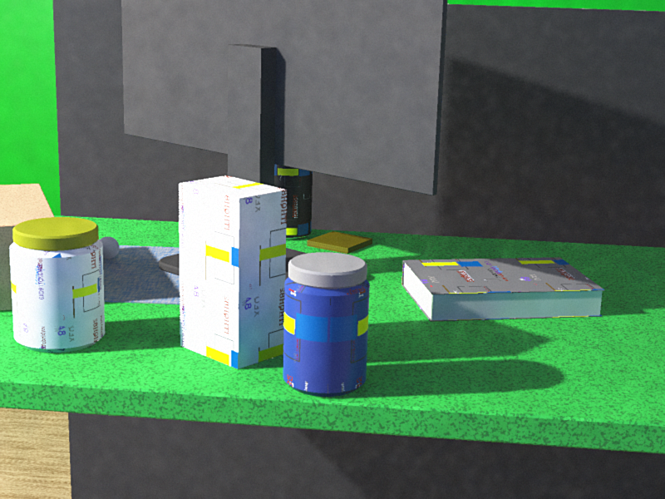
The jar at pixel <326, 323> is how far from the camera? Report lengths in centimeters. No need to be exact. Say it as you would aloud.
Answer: ninety-six centimetres
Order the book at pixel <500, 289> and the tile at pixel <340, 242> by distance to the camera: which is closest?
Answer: the book
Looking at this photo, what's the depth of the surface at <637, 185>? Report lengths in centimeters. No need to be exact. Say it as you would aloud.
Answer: one hundred seventy-three centimetres
